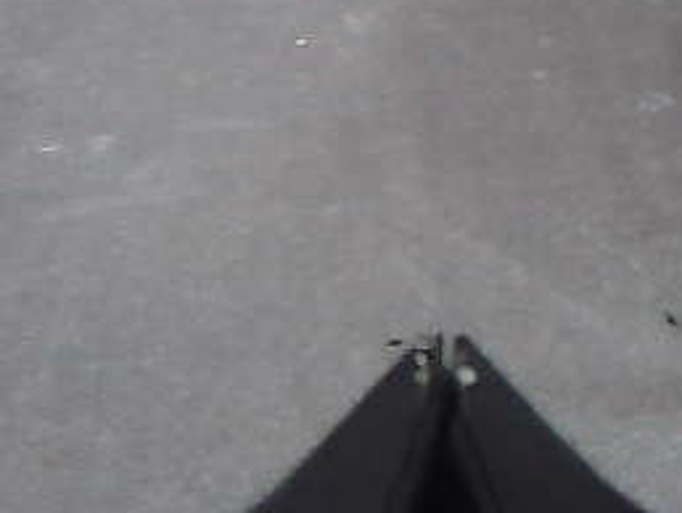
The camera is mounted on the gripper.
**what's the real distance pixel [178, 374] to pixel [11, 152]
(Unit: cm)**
Just about 13.9 cm.

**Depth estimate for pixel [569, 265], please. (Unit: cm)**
It's 32.8 cm away.

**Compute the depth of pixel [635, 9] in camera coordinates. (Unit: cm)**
Looks like 44.4 cm.

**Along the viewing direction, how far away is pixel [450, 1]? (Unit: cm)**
Its depth is about 47.0 cm.

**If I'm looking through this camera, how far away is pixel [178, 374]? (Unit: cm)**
Approximately 31.6 cm.

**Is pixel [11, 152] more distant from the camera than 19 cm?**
Yep

